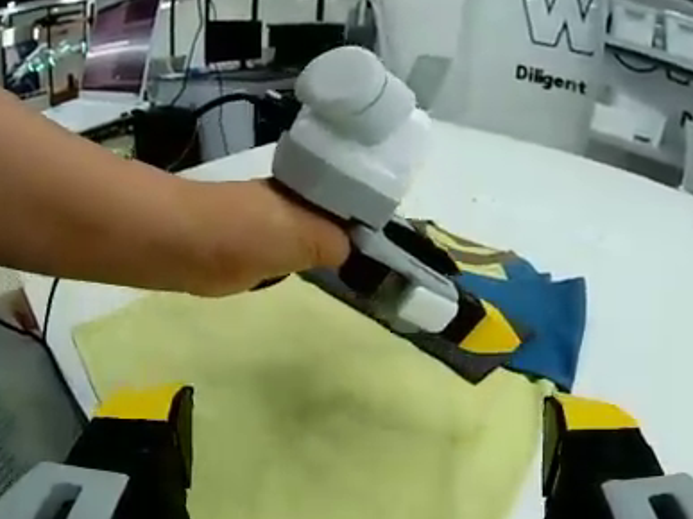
Operator: depth of the spot at [430, 503]
Robot: Approximately 7.7 inches
Operator: Pick the nearer of the spot at [525, 344] and the spot at [598, 119].
Robot: The spot at [525, 344]
Operator: Where along the depth axis is the spot at [523, 383], counting from the camera?
Robot: Approximately 10.9 inches
Operator: What distance is the spot at [111, 85] from the camera at?
Robot: Approximately 24.1 inches
Operator: distance camera the spot at [489, 410]
Robot: Approximately 10.1 inches
